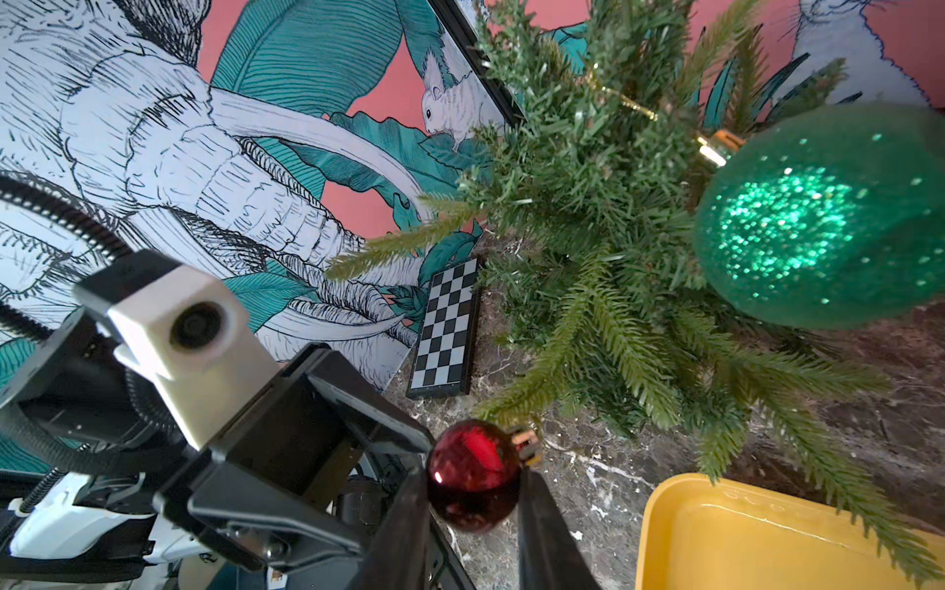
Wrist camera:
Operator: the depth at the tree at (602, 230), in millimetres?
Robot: 212 millimetres
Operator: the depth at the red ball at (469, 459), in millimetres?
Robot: 88 millimetres
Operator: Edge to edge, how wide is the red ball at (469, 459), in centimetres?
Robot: 2.5 centimetres
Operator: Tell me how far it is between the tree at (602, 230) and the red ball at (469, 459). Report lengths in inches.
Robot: 6.8 inches
